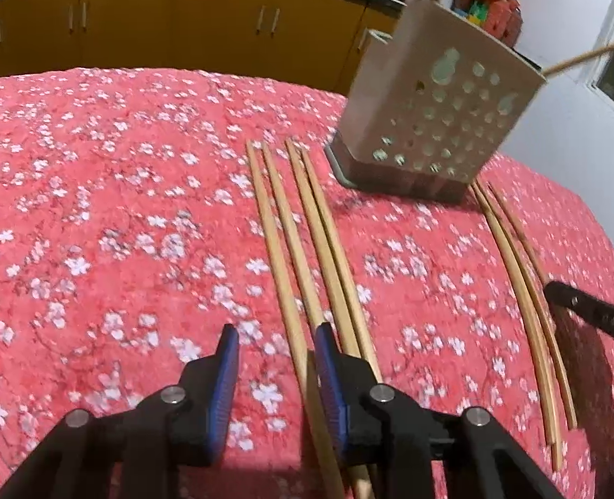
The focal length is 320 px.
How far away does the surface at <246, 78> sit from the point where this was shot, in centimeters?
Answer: Maybe 30.6 centimeters.
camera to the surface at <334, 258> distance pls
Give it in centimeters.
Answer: The camera is 17.6 centimeters from the surface at <334, 258>.
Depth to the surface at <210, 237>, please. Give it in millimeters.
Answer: About 162 millimeters from the camera.
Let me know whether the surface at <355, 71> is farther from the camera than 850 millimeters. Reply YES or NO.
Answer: YES
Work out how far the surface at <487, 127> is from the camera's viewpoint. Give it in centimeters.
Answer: The depth is 20.3 centimeters.
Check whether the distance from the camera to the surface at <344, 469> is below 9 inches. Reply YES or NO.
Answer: YES
